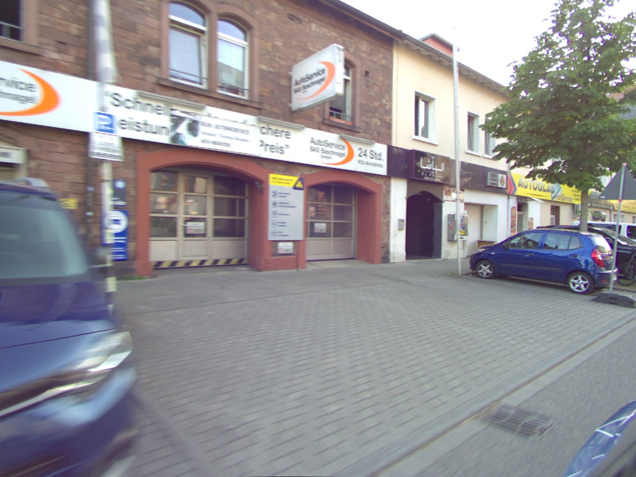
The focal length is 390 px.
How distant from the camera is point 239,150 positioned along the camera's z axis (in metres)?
9.84

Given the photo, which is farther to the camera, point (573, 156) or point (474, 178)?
point (474, 178)

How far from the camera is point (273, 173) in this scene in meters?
10.7

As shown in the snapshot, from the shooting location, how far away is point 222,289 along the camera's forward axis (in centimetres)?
774

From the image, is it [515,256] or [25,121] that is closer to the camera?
[25,121]

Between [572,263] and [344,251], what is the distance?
6596 millimetres

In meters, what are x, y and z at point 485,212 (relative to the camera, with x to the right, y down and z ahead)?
(8.11, -1.20, 19.82)

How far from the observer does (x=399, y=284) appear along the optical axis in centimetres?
947

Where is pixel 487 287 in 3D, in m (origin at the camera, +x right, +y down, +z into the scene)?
(4.08, 1.13, 9.89)

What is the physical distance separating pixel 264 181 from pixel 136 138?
342 centimetres

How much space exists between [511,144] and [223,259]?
375 inches

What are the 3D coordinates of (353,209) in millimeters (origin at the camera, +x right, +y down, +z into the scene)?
(1275, -1018, 14613)

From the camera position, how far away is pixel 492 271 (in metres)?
11.9

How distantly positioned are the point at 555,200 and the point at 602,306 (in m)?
17.5

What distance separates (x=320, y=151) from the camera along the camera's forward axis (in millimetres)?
11584

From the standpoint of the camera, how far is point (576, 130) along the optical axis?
11619 mm

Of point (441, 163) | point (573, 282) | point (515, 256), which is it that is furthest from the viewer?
point (441, 163)

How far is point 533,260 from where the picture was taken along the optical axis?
1104cm

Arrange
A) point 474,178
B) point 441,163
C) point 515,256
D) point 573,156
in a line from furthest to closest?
point 474,178
point 441,163
point 573,156
point 515,256

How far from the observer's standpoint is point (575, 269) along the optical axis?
34.6 ft

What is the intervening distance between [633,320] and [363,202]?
8182 millimetres

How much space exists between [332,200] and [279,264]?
5829 millimetres

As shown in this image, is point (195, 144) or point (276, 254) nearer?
point (195, 144)
